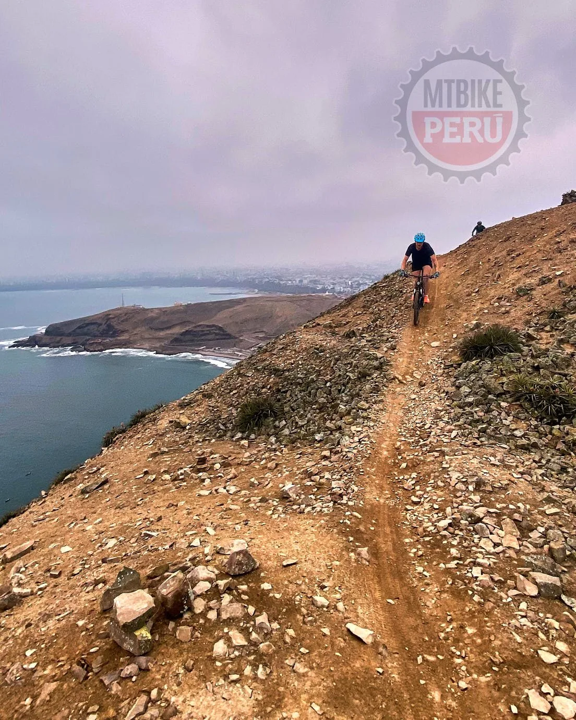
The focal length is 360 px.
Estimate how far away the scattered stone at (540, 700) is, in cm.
336.7
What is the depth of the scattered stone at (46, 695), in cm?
383.2
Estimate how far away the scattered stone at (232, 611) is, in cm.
450.8
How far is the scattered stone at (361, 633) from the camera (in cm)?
426.2
